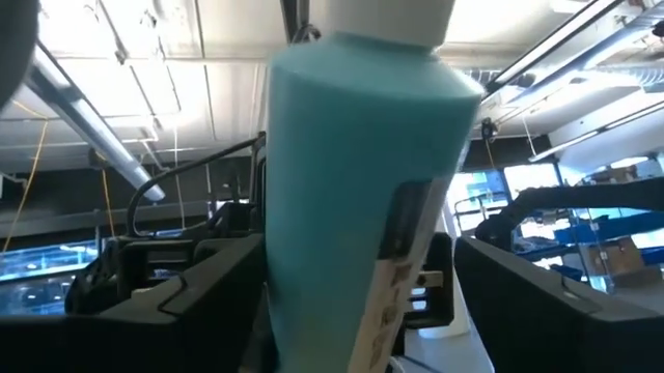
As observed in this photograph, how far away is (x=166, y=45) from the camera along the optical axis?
105.90 inches

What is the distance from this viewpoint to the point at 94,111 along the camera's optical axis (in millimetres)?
2157

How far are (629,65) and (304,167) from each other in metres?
5.423

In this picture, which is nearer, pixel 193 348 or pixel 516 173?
pixel 193 348

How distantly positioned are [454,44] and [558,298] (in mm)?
3716

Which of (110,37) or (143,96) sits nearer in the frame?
(110,37)

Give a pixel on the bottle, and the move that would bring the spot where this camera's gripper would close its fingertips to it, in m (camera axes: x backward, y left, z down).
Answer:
(353, 208), offset (0.037, 0.006, -0.015)

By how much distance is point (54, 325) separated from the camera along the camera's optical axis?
35 millimetres

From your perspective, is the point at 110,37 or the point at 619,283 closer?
the point at 110,37

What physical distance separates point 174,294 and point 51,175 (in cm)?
537.0

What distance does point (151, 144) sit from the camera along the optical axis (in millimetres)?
3950

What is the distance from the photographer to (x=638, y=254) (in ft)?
15.933

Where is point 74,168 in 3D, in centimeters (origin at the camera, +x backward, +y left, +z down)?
(-423.0, 330.8, -26.8)

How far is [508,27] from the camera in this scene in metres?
3.197

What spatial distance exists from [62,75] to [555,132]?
20.605ft

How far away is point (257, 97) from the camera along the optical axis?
3674 millimetres

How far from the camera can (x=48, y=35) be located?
2349mm

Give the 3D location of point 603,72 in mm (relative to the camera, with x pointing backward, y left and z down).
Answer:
(-3890, -3152, -1376)
